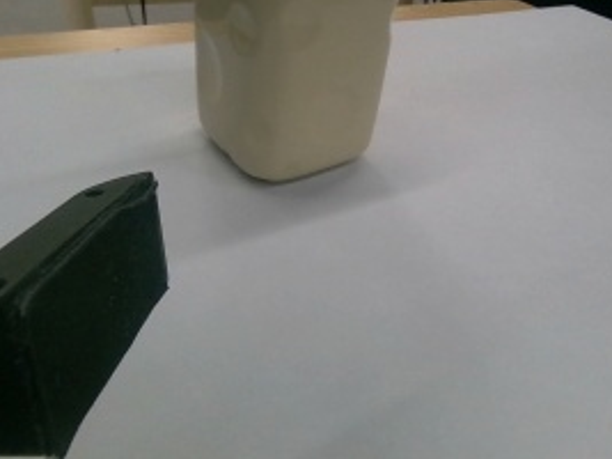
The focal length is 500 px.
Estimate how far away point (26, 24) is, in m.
2.094
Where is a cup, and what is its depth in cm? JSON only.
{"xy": [292, 47], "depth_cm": 21.1}
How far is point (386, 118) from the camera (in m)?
0.344
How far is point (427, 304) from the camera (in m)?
0.211
